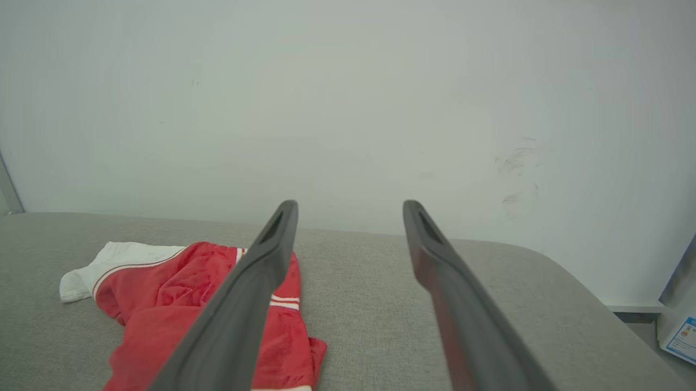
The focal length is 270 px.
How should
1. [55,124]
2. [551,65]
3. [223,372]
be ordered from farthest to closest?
1. [55,124]
2. [551,65]
3. [223,372]

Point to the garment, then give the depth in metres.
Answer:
(163,294), 0.249 metres

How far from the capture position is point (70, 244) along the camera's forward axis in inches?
15.49

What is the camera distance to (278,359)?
211mm

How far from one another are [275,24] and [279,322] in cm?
56.0

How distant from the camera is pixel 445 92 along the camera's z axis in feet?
1.834

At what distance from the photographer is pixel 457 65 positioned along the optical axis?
54.0 centimetres

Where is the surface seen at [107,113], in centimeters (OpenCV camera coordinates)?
(-59.2, -19.7, 63.0)

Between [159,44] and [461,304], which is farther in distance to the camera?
[159,44]

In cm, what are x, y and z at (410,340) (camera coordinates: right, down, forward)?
(6.5, 15.1, 26.7)

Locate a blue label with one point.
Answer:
(679,337)

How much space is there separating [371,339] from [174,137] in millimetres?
648

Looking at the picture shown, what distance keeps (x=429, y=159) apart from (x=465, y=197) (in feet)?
0.425

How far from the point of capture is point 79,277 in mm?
290

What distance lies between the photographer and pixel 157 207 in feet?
2.332

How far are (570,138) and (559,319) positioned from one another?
0.452m

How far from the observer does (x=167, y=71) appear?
586 mm

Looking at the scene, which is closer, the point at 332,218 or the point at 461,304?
the point at 461,304

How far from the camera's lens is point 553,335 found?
0.930 ft
